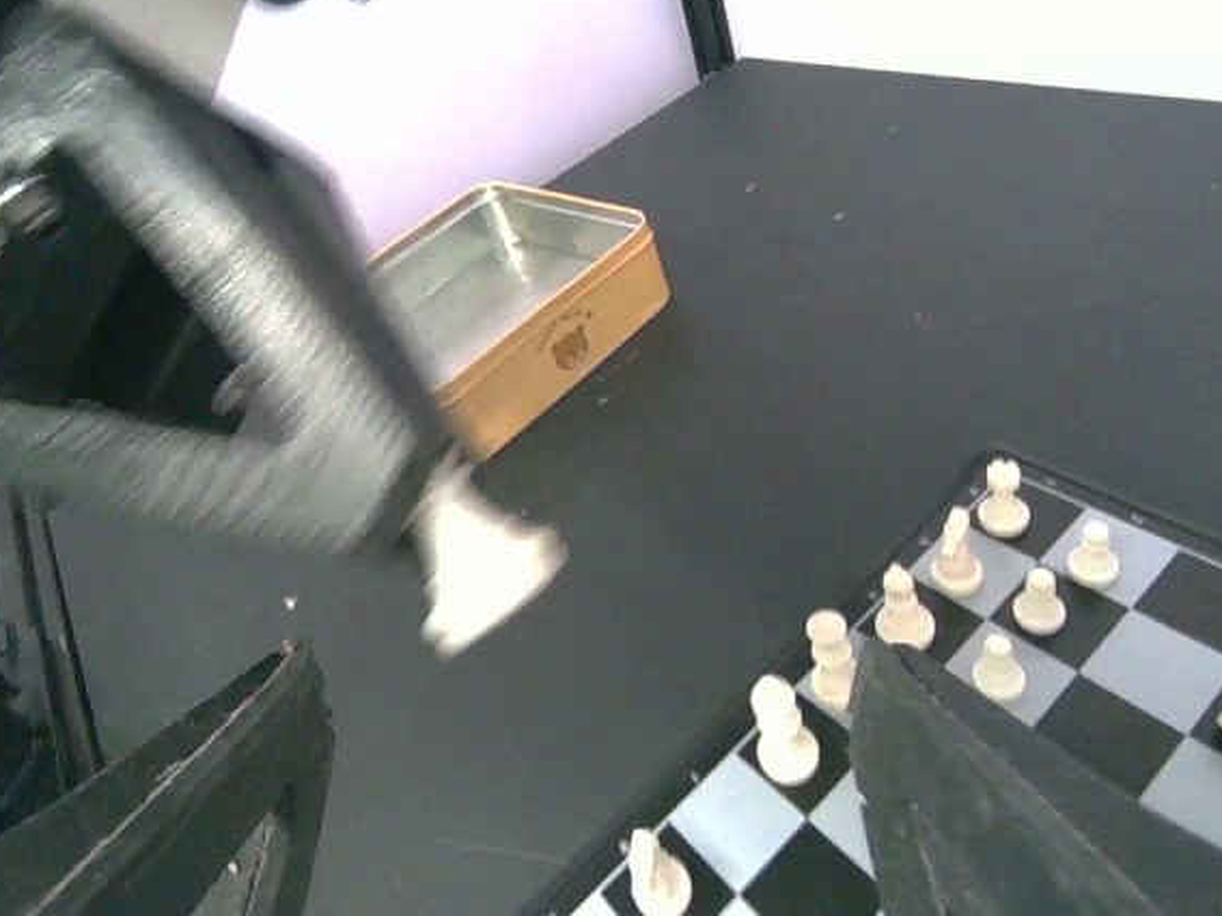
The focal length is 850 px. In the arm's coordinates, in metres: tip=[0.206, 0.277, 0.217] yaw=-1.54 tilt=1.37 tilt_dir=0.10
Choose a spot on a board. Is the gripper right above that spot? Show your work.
Board: at (1156, 651)
Going straight down, the gripper lands: below the image
Error right in the image ≈ 0.128 m
Error up in the image ≈ 0.108 m
Image right, in the arm's axes = (cos(yaw), sin(yaw)) = (cos(-1.54), sin(-1.54)) = (0.031, -1.000)
Image up, in the arm's axes = (-sin(yaw), cos(yaw)) = (1.000, 0.031)
Move = error right · image right + error up · image up = 0.128 · (0.031, -1.000) + 0.108 · (1.000, 0.031) = (0.112, -0.125) m
New position = tip + move = (0.206, 0.277) + (0.112, -0.125) = (0.318, 0.152) m
Distance to move = √(0.112² + (-0.125)²) = 0.168 m
Lined up (within 0.02 m)? 0.168 ≥ 0.02, so no
